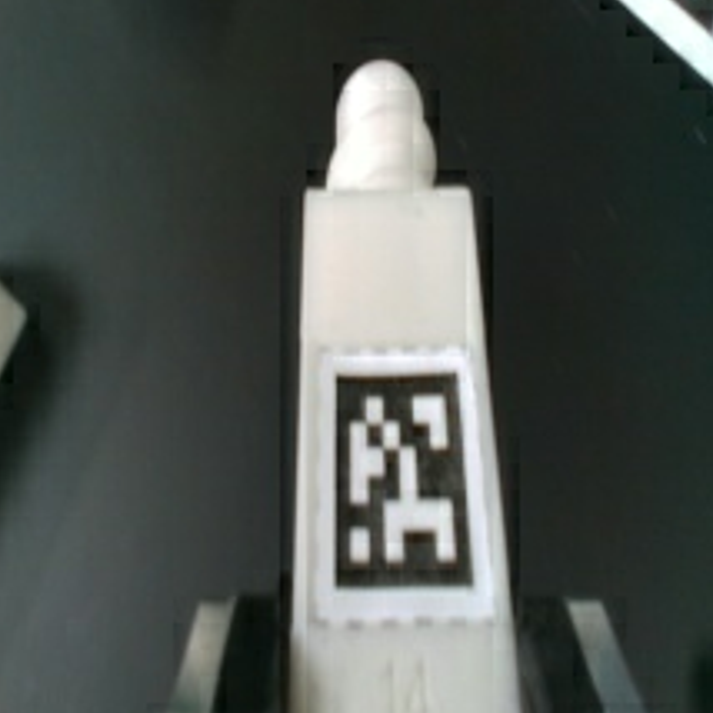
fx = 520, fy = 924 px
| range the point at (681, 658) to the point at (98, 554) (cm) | 18.4 |
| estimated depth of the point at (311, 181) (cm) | 18.4 |
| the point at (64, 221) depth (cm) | 17.9 |
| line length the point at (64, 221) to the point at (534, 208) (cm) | 16.0 |
